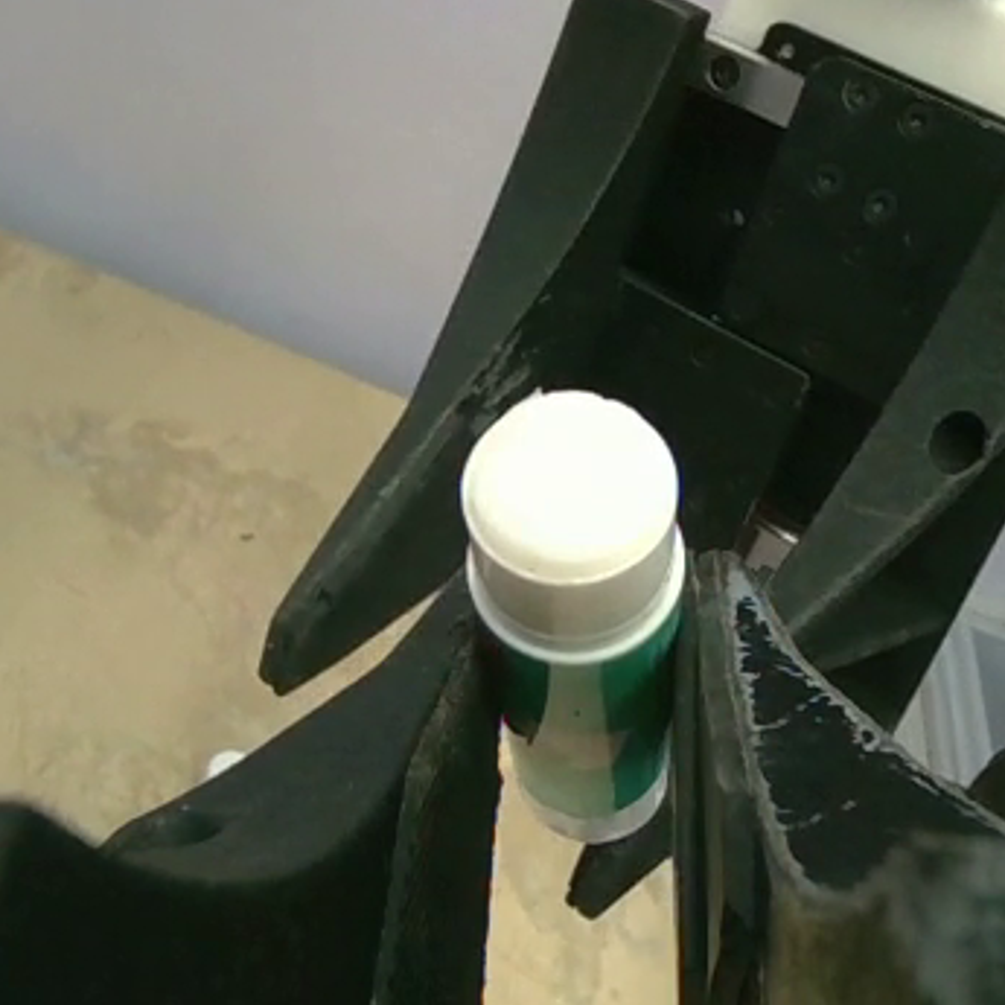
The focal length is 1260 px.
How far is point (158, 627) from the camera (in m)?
0.600
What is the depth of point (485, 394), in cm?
19.6
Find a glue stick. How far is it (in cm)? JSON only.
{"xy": [572, 473], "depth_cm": 10.3}
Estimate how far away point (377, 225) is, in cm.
78.7
